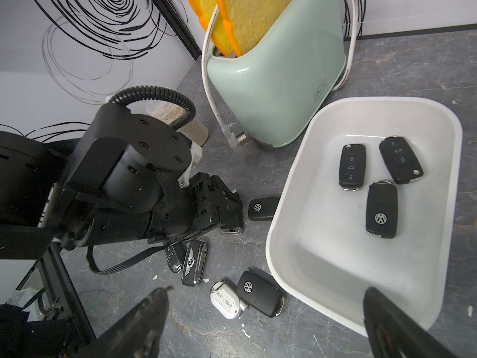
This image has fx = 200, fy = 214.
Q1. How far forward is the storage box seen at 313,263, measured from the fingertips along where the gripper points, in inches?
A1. Approximately 5.0 in.

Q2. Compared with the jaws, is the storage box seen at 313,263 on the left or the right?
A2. Right.

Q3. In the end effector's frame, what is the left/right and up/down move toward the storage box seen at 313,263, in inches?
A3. Right: 2.4 in / down: 4.9 in.

